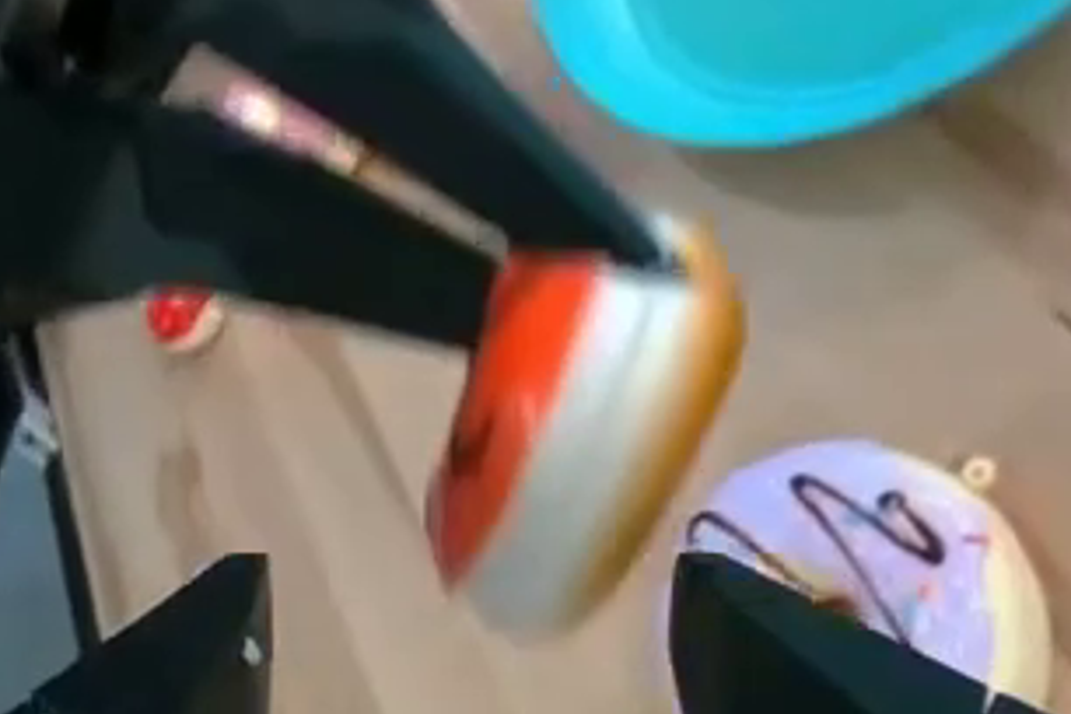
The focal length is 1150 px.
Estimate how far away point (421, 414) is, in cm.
39.3
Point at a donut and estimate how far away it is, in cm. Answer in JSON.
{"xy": [582, 446], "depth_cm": 10.5}
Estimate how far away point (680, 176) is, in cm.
33.0
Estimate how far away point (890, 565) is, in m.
0.232
